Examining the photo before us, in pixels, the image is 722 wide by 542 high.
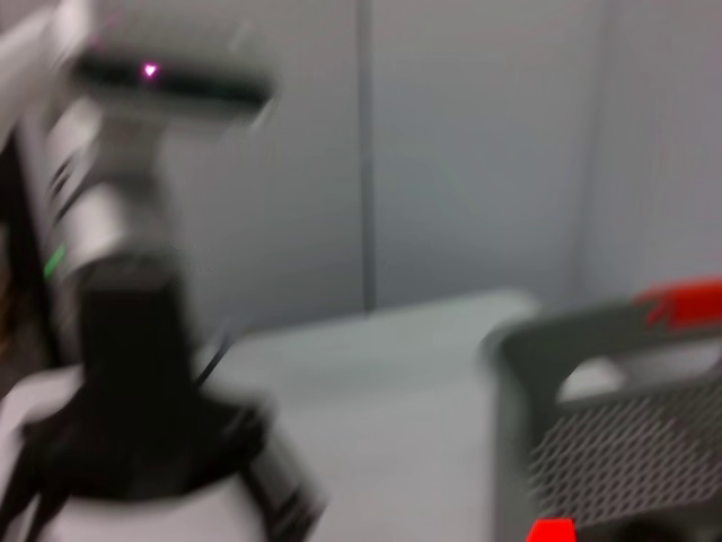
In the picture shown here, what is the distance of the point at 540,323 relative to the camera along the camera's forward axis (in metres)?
0.397

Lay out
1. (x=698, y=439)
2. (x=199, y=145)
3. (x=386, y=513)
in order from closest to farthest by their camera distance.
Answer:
1. (x=698, y=439)
2. (x=386, y=513)
3. (x=199, y=145)

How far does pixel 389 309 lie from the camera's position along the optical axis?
3.032 ft

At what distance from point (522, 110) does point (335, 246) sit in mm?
287

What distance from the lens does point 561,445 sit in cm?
43.7

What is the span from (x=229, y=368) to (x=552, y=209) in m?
0.460

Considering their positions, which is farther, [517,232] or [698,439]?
[517,232]

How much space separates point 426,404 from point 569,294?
348mm

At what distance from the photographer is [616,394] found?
434mm

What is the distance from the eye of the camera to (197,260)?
0.855 m

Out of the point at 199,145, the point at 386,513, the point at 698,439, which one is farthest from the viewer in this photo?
the point at 199,145

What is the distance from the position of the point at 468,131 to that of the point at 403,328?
25.5 centimetres

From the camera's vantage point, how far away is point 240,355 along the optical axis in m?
0.788

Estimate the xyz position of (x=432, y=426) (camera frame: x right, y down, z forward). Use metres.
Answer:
(0.061, 0.143, 0.646)

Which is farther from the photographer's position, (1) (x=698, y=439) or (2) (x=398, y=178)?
(2) (x=398, y=178)

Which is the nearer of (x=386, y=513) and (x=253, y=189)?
(x=386, y=513)

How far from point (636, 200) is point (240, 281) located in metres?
0.480

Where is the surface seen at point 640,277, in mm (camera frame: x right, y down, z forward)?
(296, 2, 749)

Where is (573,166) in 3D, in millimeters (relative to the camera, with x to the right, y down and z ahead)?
(260, -137, 869)

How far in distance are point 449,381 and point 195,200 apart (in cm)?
37.2

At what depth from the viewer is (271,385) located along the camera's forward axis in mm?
727

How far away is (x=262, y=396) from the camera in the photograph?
2.298 ft

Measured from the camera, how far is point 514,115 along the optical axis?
84.6 cm
